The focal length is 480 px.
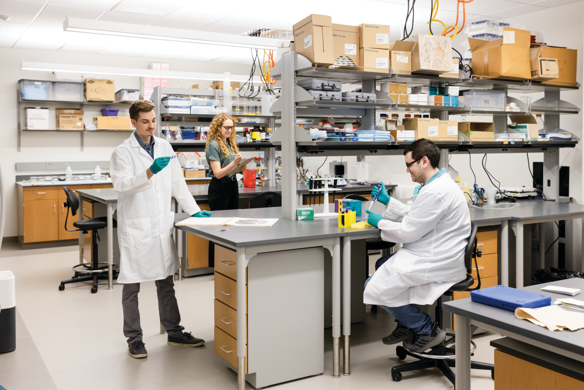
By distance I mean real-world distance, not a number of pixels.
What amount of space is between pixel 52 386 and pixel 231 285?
1095mm

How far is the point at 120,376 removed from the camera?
2693 mm

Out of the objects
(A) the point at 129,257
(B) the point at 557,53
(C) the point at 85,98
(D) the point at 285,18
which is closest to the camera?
(A) the point at 129,257

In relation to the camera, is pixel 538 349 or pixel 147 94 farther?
pixel 147 94

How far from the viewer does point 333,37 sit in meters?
3.11

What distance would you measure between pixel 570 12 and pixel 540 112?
50.3 inches

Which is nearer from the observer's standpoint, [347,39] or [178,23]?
[347,39]

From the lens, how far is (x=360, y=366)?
9.32ft

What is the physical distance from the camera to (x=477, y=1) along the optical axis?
16.1 feet

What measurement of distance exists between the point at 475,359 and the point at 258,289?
55.6 inches

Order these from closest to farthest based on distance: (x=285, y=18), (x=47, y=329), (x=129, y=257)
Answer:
(x=129, y=257) → (x=47, y=329) → (x=285, y=18)

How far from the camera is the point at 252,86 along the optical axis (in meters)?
5.91

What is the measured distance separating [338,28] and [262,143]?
8.80ft

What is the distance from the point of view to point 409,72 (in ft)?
11.3

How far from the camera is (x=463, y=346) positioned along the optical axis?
1.66 metres

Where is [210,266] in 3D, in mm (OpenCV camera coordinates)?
(-832, 729, 4891)

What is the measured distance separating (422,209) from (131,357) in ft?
6.41

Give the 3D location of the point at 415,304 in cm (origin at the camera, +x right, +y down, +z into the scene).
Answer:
(80, 71, 310)

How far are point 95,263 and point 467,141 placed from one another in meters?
3.62

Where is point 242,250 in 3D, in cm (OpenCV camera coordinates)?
(-24, 27, 238)

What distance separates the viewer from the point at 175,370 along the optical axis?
2.78 m

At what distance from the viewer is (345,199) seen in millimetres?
2947

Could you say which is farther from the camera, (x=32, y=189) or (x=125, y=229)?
(x=32, y=189)
